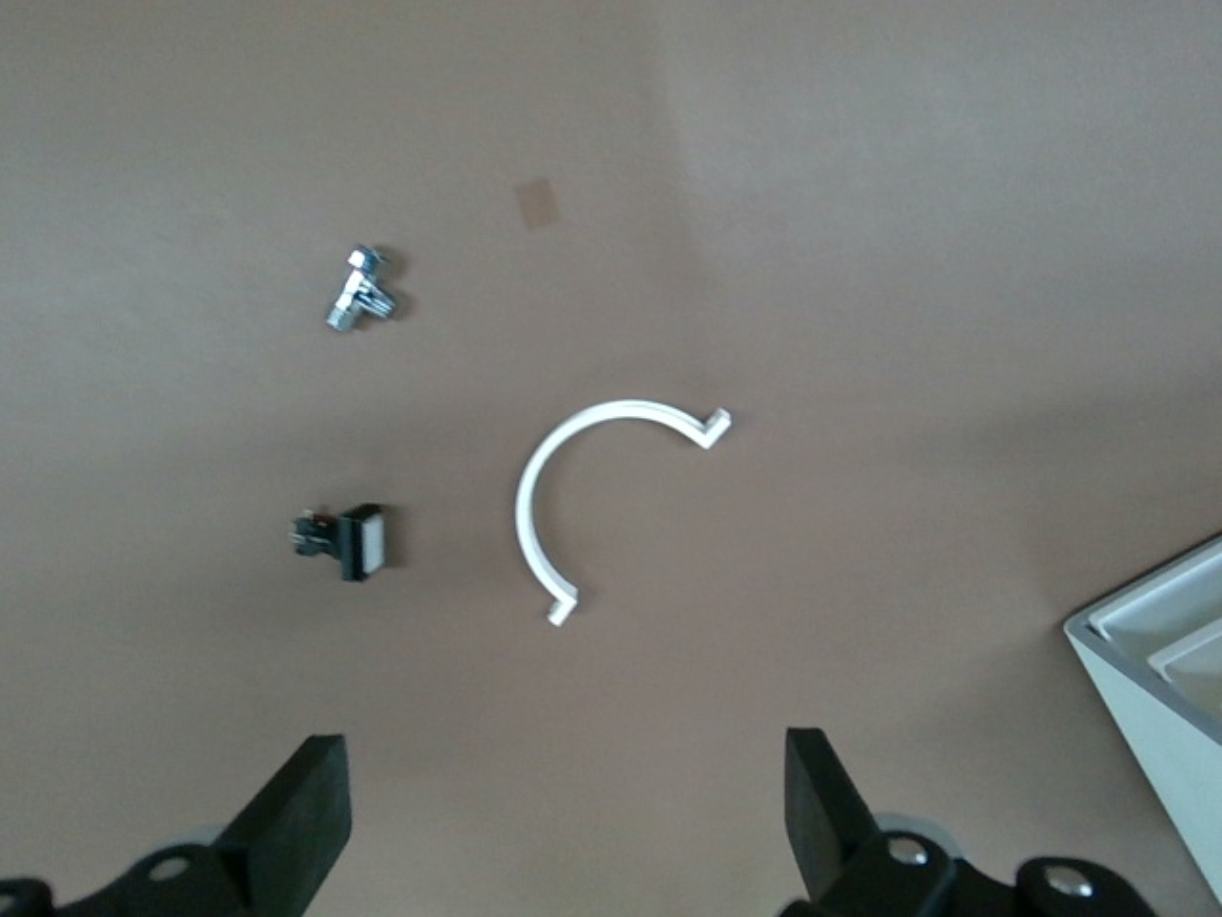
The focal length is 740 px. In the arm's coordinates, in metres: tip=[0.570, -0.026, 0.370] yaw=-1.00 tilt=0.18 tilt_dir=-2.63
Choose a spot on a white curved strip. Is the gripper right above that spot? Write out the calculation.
White curved strip: at (701, 430)
Going straight down, the gripper lands at: (606, 418)
Offset right in the image ≈ 0.066 m
Offset up in the image ≈ -0.010 m
Image right, in the arm's axes = (cos(yaw), sin(yaw)) = (cos(-1.00), sin(-1.00)) = (0.540, -0.841)
Image up, in the arm's axes = (-sin(yaw), cos(yaw)) = (0.841, 0.540)
Move = offset right × image right + offset up × image up = 0.066 × (0.540, -0.841) + (-0.010) × (0.841, 0.540) = (0.027, -0.061) m
Goal = tip + move = (0.570, -0.026) + (0.027, -0.061) = (0.597, -0.087) m
Distance to move = √(0.027² + (-0.061)²) = 0.067 m
Lined up (within 0.02 m)? 0.067 ≥ 0.02, so no
